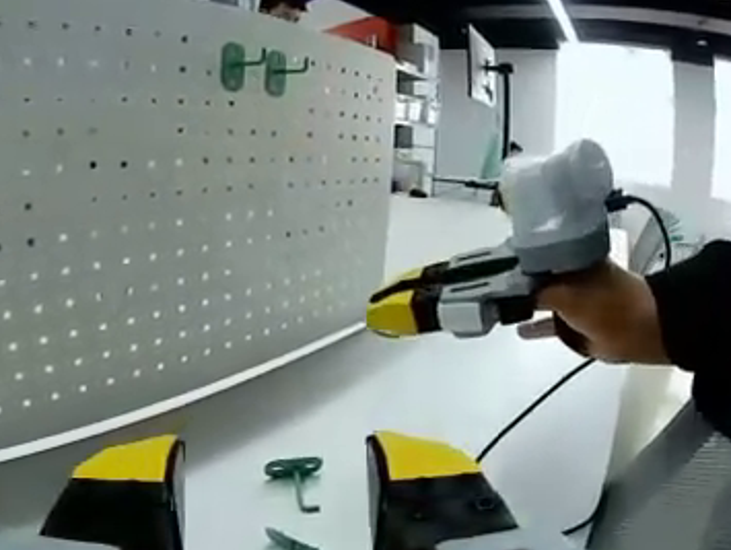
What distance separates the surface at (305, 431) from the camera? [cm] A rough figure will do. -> 38 centimetres
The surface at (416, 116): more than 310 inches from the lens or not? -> no
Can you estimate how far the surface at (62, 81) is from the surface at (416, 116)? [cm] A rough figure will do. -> 456 centimetres
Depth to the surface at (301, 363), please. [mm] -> 496 millimetres
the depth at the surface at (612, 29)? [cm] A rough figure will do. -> 408 centimetres
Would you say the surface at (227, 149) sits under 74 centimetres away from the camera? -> yes
